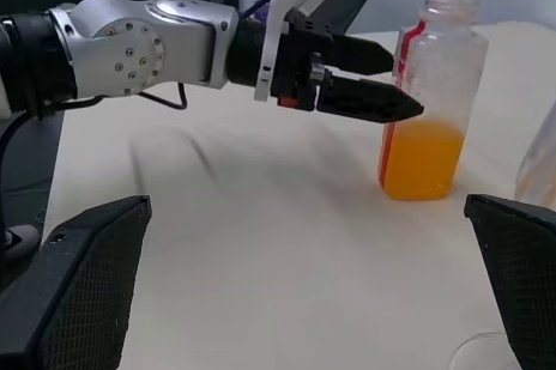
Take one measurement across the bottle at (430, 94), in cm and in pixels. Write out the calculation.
Actual span ~ 4.9 cm
Endpoints: (402, 88), (472, 104)
Span in the image = sqrt((472 - 402)**2 + (104 - 88)**2) = 72 px
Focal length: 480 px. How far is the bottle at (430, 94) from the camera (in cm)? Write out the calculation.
Depth = focal length * actual span / span in the image = 480 * 4.9 / 72 = 32.7 cm
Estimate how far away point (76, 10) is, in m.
0.316
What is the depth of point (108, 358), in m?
0.077
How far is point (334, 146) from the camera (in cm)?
43.6
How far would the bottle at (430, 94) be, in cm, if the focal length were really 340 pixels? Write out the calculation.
Depth = focal length * actual span / span in the image = 340 * 4.9 / 72 = 23.1 cm
